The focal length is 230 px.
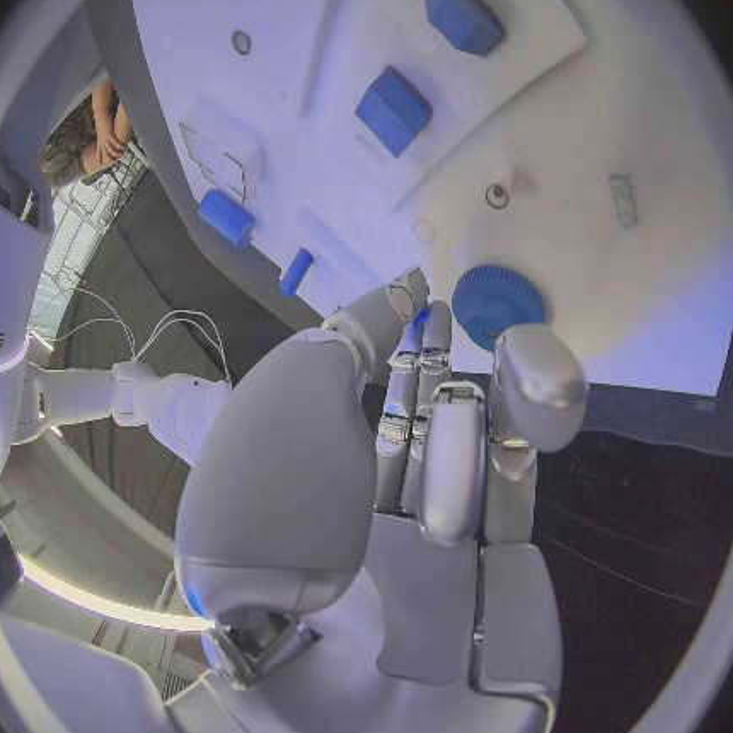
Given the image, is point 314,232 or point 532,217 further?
point 314,232

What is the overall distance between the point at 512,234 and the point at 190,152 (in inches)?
9.53

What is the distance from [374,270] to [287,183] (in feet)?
0.29

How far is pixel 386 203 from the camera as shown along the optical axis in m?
0.12

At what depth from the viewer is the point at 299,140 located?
11.3cm

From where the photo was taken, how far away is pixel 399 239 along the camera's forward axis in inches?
5.61

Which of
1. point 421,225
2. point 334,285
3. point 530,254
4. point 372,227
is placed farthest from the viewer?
point 334,285

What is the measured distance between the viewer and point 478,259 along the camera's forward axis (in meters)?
0.12

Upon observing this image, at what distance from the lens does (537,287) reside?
0.338 ft

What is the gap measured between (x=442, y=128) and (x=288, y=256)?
0.23 meters

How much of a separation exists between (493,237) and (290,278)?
166mm

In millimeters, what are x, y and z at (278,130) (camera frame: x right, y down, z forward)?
(-53, -119, 111)

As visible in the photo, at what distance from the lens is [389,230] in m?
0.14

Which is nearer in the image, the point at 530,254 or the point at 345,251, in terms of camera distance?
the point at 530,254

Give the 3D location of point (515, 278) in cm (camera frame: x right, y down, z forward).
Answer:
(7.7, -3.7, 10.3)

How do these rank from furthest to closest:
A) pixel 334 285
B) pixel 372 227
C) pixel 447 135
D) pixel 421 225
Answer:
pixel 334 285 > pixel 372 227 > pixel 421 225 > pixel 447 135

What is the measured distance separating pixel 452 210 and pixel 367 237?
70mm

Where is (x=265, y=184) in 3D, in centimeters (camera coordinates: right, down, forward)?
(-8.7, -12.9, 16.9)

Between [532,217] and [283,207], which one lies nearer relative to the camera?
[532,217]

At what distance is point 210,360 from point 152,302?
1.422ft

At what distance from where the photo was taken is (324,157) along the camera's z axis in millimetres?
116

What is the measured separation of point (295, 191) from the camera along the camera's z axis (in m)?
0.16

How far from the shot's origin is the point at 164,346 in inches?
36.91
